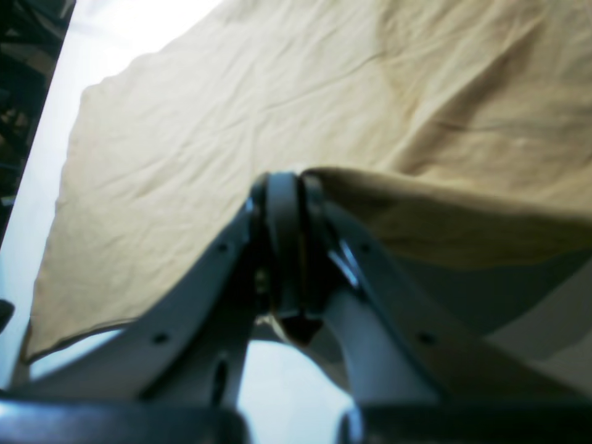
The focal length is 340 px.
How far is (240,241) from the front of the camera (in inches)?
3.39

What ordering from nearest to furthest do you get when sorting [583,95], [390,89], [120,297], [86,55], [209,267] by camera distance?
[209,267]
[583,95]
[390,89]
[120,297]
[86,55]

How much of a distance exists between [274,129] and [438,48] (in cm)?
13.7

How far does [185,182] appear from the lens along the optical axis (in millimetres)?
339

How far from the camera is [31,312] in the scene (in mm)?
449

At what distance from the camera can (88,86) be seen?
549 millimetres

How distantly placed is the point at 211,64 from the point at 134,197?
17.3 centimetres

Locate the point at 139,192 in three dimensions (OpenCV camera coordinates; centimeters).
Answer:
(-17.7, -3.4, 38.3)

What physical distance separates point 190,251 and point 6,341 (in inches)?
15.27

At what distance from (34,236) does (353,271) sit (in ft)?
1.974

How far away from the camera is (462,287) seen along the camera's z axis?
172mm

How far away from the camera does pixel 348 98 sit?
0.844 ft

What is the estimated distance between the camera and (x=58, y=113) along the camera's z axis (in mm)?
594

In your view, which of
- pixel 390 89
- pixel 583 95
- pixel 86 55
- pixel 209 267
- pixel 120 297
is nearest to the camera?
pixel 209 267

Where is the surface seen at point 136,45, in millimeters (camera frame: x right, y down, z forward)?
(-231, -256, 490)

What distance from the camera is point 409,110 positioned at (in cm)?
22.7

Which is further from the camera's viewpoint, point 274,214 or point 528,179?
point 528,179

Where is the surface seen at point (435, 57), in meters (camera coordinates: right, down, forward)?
(0.094, -0.112, 0.227)

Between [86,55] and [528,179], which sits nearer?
[528,179]

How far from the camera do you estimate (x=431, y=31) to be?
0.768 feet

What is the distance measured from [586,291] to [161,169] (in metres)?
0.367

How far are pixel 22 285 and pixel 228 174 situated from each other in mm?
409

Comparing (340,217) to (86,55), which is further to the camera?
(86,55)
